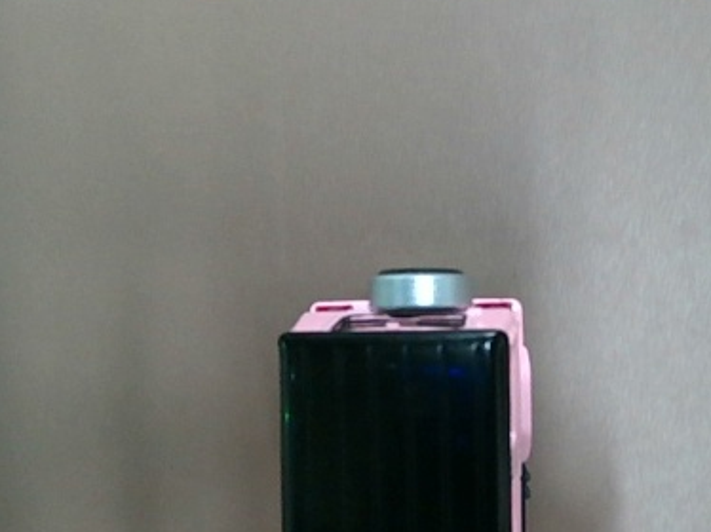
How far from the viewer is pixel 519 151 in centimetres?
17.9

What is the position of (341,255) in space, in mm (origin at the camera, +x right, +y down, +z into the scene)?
(-3, -2, 186)

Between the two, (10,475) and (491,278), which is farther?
(10,475)

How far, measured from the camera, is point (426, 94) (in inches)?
7.27

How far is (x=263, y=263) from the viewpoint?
0.190 meters

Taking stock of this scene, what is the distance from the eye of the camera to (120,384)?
195mm

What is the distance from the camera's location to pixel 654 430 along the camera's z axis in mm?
169

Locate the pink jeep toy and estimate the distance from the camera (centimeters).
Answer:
[405,506], 13.0 centimeters

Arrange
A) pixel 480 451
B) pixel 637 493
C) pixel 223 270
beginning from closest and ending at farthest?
pixel 480 451, pixel 637 493, pixel 223 270

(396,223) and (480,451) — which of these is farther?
(396,223)

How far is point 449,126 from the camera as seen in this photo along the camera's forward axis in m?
0.183

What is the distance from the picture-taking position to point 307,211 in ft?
0.619

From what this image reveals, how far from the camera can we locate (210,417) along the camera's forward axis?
19.0cm

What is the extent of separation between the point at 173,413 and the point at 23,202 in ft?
0.220

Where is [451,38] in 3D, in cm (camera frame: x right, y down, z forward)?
(2.4, -5.6, 18.4)

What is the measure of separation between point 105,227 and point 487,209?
0.097 meters

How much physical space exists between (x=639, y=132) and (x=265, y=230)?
9.6 centimetres

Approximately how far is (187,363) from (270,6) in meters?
0.092
